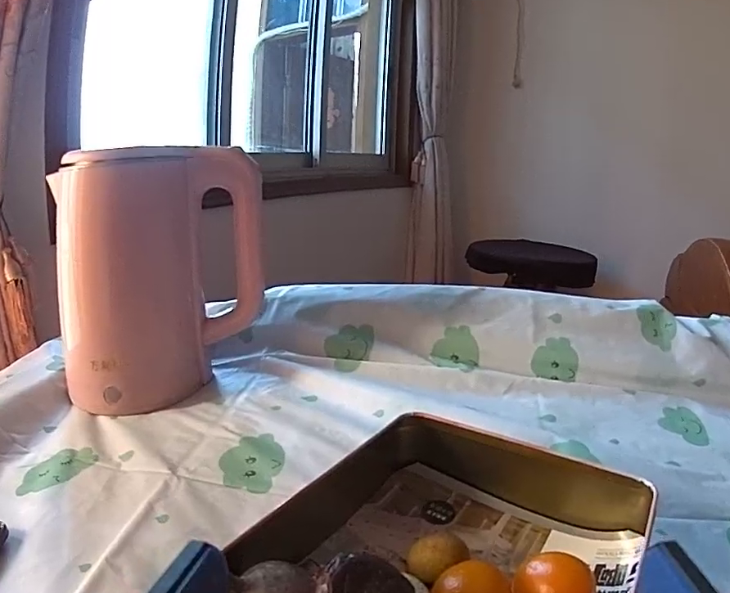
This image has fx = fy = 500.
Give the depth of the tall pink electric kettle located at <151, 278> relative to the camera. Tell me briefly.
0.38 m from the camera.
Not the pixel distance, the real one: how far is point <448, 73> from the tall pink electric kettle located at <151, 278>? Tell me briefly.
Just about 2.30 m.
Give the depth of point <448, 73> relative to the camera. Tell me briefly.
Roughly 2.31 m.
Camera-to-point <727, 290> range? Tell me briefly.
Point <727, 290> sits about 1.19 m away.
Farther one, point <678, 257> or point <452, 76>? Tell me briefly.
Point <452, 76>, by depth.
